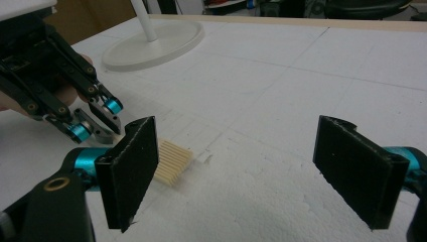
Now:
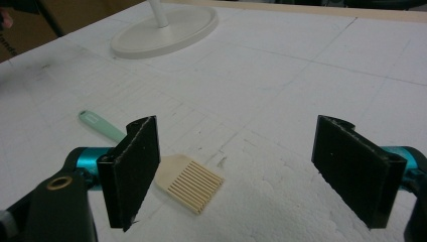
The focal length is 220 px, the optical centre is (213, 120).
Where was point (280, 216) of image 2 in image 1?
[261, 202]
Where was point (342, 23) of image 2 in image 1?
[317, 32]
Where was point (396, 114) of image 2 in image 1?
[361, 109]
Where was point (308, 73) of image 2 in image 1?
[286, 77]
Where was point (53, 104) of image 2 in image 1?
hidden
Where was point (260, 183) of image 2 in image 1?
[243, 175]
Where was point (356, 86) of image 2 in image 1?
[327, 87]
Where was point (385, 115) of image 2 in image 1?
[352, 111]
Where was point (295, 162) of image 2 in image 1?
[274, 155]
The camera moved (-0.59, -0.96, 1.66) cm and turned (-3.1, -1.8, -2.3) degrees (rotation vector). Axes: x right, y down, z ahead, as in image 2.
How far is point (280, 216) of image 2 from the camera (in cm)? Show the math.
Match in image 1: (261, 202)
Lens distortion: small
With the camera's turn undone = (261, 202) rotated by (3.1, 1.8, 2.3) degrees = (264, 191)
Parallax in y = 191 − 216 = -25 px
Pixels from centre = 191 − 120 = 71 px
Depth = (focal length × move down − pixels from centre × move ahead) ÷ parallax = (220 × (-0.96) − 71 × 1.66) ÷ (-25) = (-211.2 − 117.86) ÷ (-25) = -329.06 ÷ (-25) = 13.2 cm
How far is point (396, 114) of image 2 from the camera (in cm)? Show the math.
Match in image 1: (361, 109)
Lens distortion: small
With the camera's turn undone = (361, 109) rotated by (3.1, 1.8, 2.3) degrees = (372, 103)
Parallax in x = 372 − 396 = -24 px
Pixels from centre = 372 − 213 = 159 px
Depth = (focal length × move right − pixels from centre × move ahead) ÷ parallax = (220 × (-0.59) − 159 × 1.66) ÷ (-24) = (-129.8 − 263.94) ÷ (-24) = -393.74 ÷ (-24) = 16.4 cm
